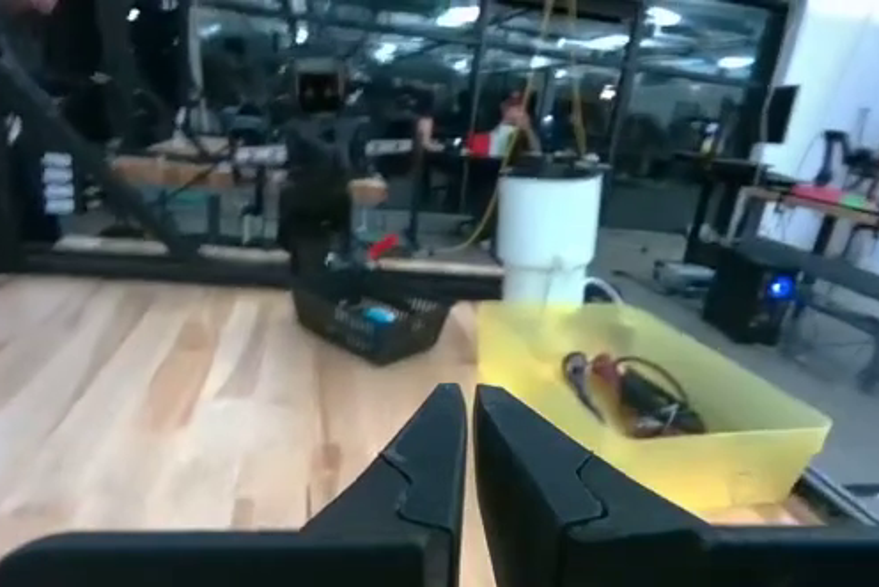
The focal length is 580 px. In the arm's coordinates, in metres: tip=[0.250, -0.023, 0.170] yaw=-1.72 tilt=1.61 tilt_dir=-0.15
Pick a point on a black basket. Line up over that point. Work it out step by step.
Black basket: at (365, 334)
Going straight down, the gripper lands: below the picture
Gap right in the picture ≈ -0.058 m
Gap up in the picture ≈ 0.419 m
Picture right, in the arm's axes = (cos(yaw), sin(yaw)) = (cos(-1.72), sin(-1.72)) = (-0.149, -0.989)
Picture up, in the arm's axes = (-sin(yaw), cos(yaw)) = (0.989, -0.149)
Move = gap right * picture right + gap up * picture up = -0.058 * (-0.149, -0.989) + 0.419 * (0.989, -0.149) = (0.423, -0.005) m
New position = tip + move = (0.250, -0.023) + (0.423, -0.005) = (0.673, -0.028) m
Distance to move = sqrt(0.423^2 + (-0.005)^2) = 0.423 m
Lined up before moving (within 0.02 m)? 0.423 >= 0.02, so no
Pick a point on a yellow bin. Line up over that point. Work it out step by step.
Yellow bin: at (732, 467)
Going straight down, the gripper lands: below the picture
Gap right in the picture ≈ 0.206 m
Gap up in the picture ≈ 0.235 m
Picture right, in the arm's axes = (cos(yaw), sin(yaw)) = (cos(-1.72), sin(-1.72)) = (-0.149, -0.989)
Picture up, in the arm's axes = (-sin(yaw), cos(yaw)) = (0.989, -0.149)
Move = gap right * picture right + gap up * picture up = 0.206 * (-0.149, -0.989) + 0.235 * (0.989, -0.149) = (0.202, -0.239) m
New position = tip + move = (0.250, -0.023) + (0.202, -0.239) = (0.452, -0.262) m
Distance to move = sqrt(0.202^2 + (-0.239)^2) = 0.313 m
Lined up before moving (within 0.02 m)? 0.313 >= 0.02, so no
